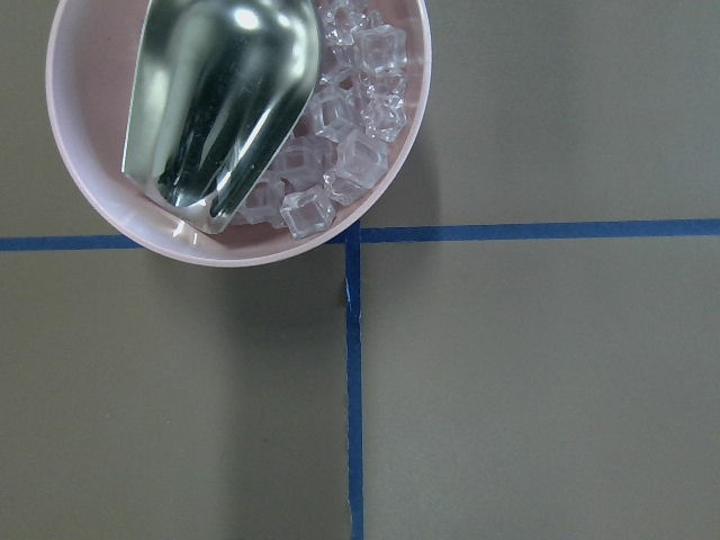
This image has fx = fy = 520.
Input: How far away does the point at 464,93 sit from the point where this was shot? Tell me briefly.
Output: Maybe 33.9 cm.
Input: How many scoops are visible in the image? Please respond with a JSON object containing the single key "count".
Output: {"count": 1}
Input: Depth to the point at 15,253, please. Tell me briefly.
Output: It's 38.1 cm away.
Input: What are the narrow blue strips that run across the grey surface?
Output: They appear to be straight lines of blue tape.
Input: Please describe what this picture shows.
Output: The picture shows, from above, a round pink container holding clear ice-like cubes and a shiny metal scoop, set on a grey surface marked with blue lines.
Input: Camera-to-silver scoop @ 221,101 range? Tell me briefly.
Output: Maybe 27.6 cm.
